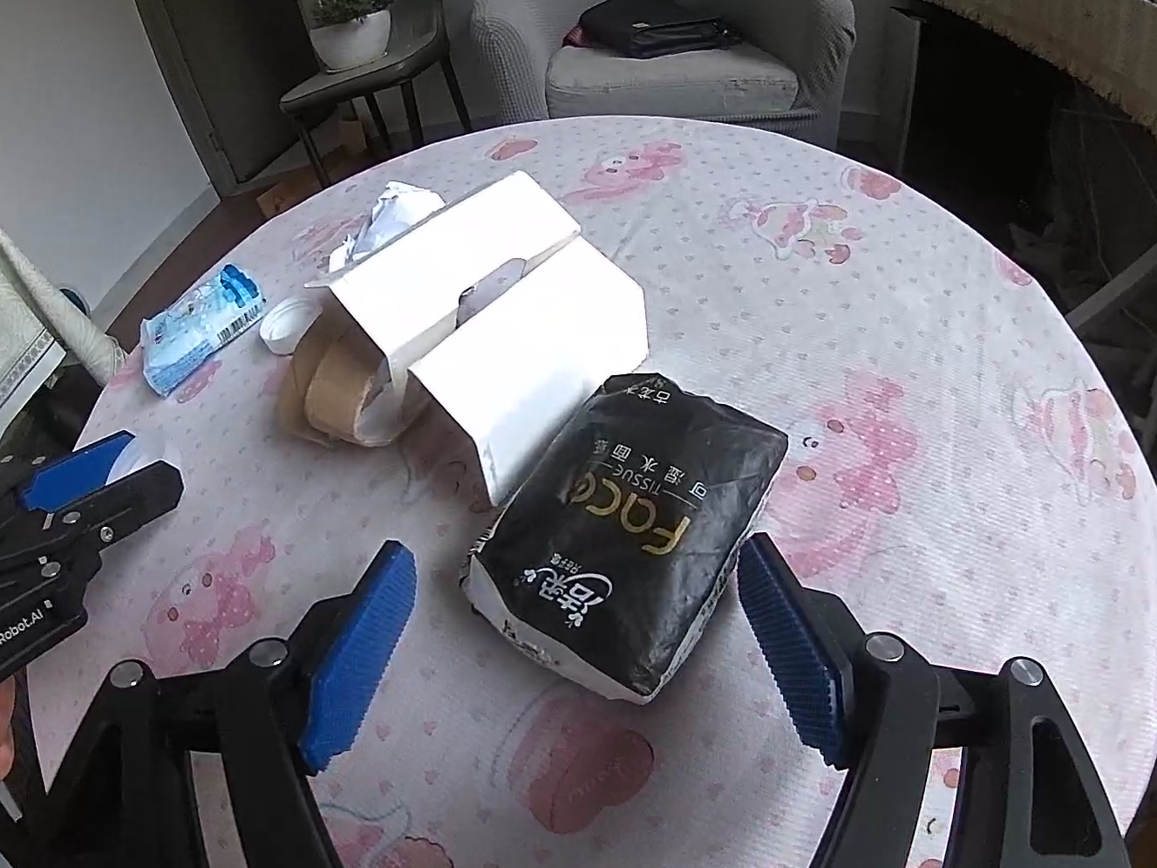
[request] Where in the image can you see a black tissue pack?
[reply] (633, 522)
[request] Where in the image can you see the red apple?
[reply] I can't see the red apple here.
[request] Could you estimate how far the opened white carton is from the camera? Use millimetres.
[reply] 140mm
